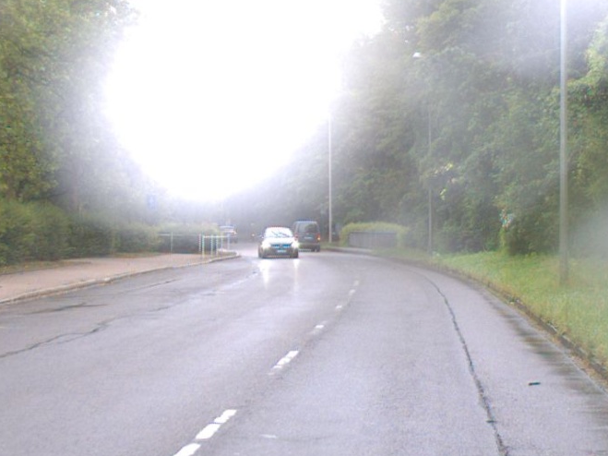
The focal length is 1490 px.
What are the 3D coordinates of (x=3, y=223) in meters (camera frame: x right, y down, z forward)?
(-9.67, -0.13, 49.70)

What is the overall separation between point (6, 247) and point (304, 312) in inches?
1050

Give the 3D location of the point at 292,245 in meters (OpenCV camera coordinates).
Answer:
(-0.55, 0.78, 74.02)

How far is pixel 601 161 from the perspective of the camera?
40732mm

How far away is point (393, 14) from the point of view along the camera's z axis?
2767 inches

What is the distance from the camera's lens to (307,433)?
441 inches

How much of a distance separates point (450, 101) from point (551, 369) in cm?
4678

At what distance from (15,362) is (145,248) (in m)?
55.3

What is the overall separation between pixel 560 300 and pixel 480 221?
3508cm

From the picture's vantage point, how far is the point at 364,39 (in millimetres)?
74628

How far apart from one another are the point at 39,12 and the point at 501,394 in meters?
28.3

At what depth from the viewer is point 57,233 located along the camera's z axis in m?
58.2

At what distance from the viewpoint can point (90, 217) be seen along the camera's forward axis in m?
68.5

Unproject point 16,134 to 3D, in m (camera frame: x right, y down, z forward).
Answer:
(-9.61, -3.02, 51.52)

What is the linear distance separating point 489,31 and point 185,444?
176 feet

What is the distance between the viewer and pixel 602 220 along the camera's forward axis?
4250 cm

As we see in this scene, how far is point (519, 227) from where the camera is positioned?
51342 mm

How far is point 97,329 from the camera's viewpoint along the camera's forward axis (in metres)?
23.3
